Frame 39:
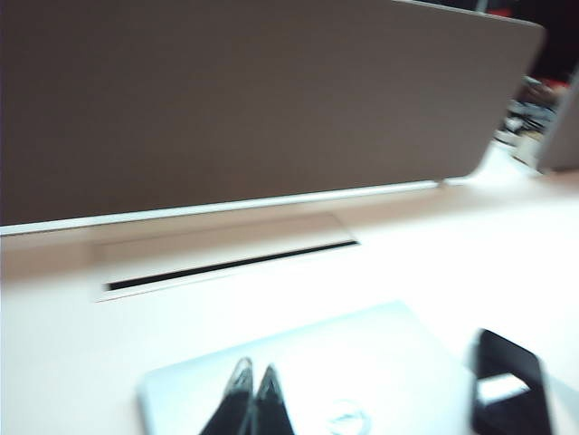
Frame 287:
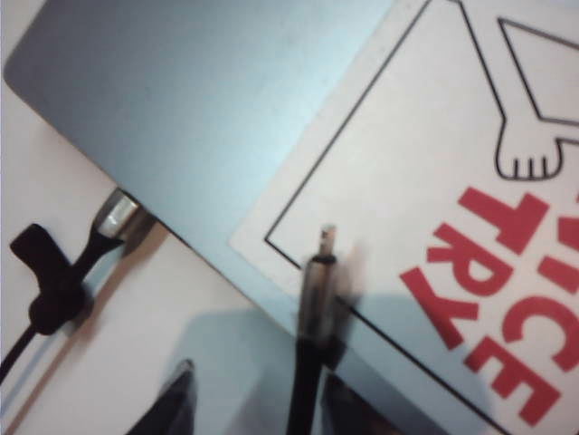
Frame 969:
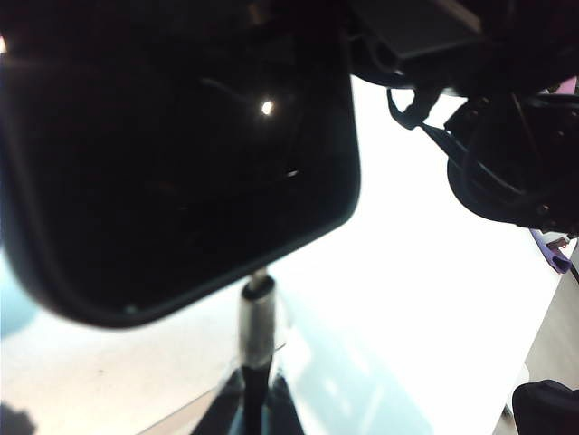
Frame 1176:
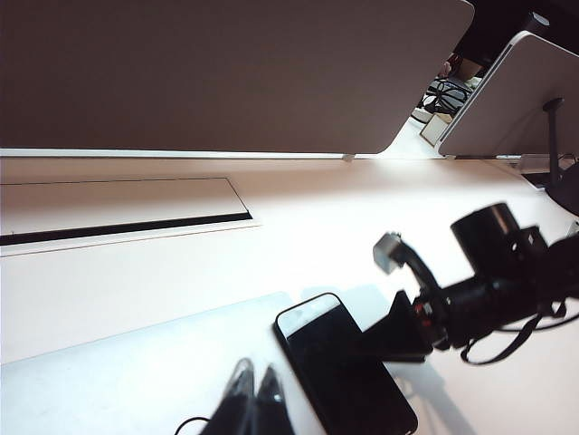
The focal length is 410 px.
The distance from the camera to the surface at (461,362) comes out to 21.7 inches.
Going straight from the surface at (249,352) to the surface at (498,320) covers 9.4 inches.
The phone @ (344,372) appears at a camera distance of 17.0 inches.
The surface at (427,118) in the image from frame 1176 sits 48.6 inches from the camera.
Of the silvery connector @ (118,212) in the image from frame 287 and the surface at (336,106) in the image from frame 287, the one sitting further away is the silvery connector @ (118,212) in the image from frame 287.
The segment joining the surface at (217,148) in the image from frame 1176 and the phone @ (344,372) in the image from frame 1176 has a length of 15.2 inches.
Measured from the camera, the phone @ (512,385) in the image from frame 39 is 17.3 inches away.
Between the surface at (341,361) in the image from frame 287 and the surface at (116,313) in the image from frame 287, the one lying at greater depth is the surface at (116,313) in the image from frame 287.
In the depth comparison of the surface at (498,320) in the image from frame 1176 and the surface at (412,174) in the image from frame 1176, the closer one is the surface at (498,320) in the image from frame 1176.
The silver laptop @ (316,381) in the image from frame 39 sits 16.0 inches from the camera.
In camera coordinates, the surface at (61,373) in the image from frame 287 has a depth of 5.8 inches.
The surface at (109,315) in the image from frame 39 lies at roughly 18.1 inches from the camera.
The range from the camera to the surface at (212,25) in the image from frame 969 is 2.7 inches.
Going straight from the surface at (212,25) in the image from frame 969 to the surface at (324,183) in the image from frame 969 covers 1.5 inches.
